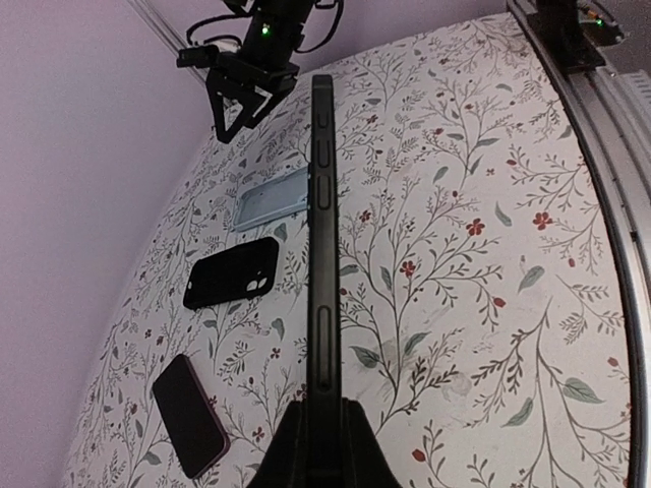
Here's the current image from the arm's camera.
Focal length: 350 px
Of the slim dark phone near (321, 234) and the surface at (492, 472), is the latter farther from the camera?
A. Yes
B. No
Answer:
A.
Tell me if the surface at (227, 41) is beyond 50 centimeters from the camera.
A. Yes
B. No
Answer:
B.
